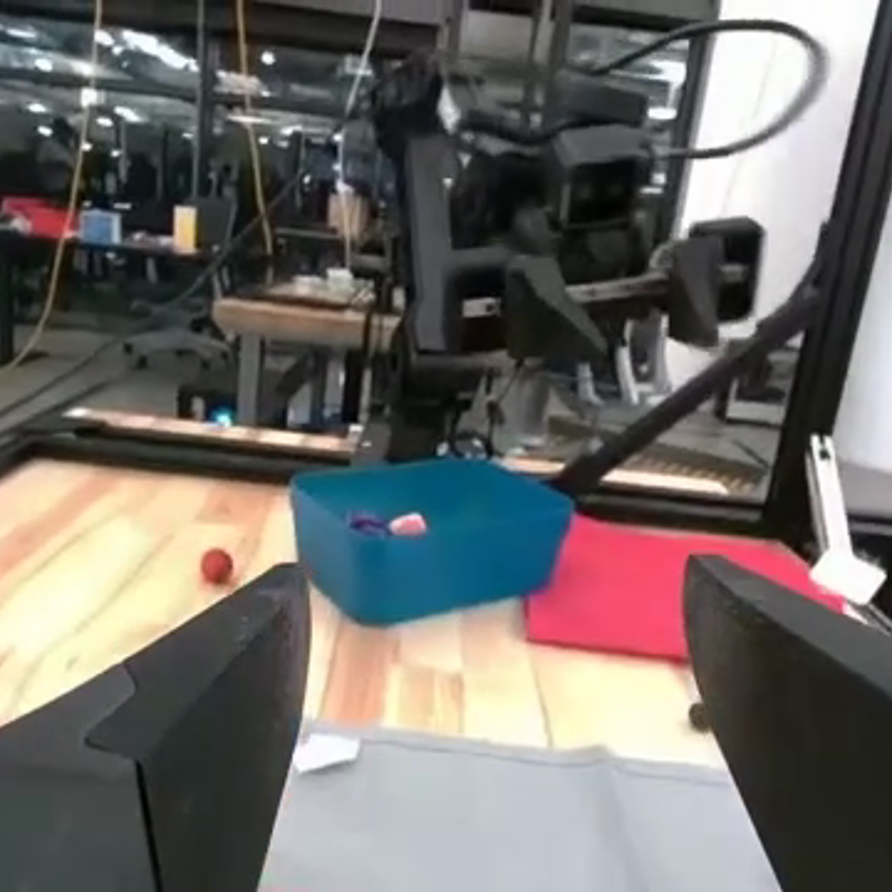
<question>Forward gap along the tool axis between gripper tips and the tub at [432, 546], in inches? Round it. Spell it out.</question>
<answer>Fifteen inches</answer>
